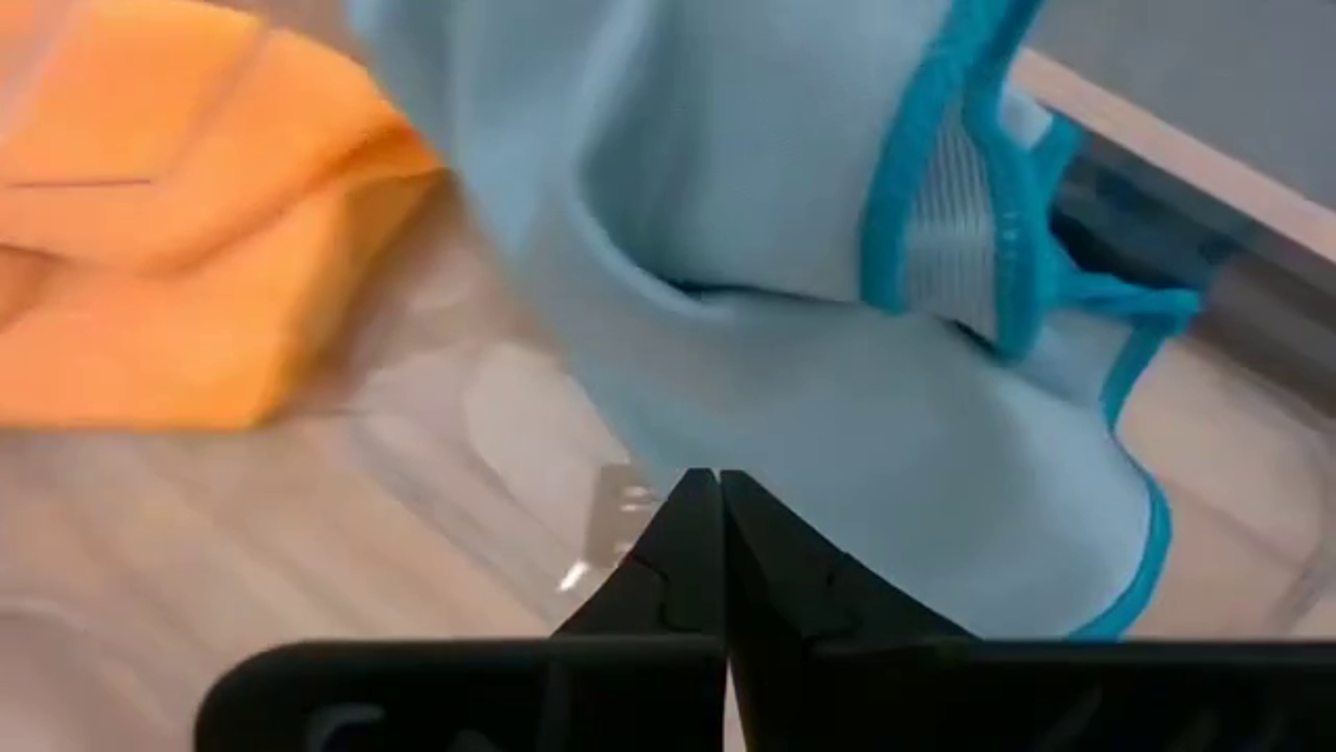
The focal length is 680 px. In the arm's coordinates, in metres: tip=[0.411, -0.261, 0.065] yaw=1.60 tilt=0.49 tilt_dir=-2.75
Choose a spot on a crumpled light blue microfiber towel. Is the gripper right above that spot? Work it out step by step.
Crumpled light blue microfiber towel: at (838, 314)
Where the gripper would land: (750, 476)
Gap right in the image ≈ 0.020 m
Gap up in the image ≈ 0.032 m
Image right, in the arm's axes = (cos(yaw), sin(yaw)) = (cos(1.60), sin(1.60)) = (-0.029, 1.000)
Image up, in the arm's axes = (-sin(yaw), cos(yaw)) = (-1.000, -0.029)
Move = gap right * image right + gap up * image up = 0.020 * (-0.029, 1.000) + 0.032 * (-1.000, -0.029) = (-0.033, 0.019) m
New position = tip + move = (0.411, -0.261) + (-0.033, 0.019) = (0.378, -0.242) m
Length of the move = sqrt((-0.033)^2 + 0.019^2) = 0.038 m
Lined up (within 0.02 m)? 0.038 >= 0.02, so no
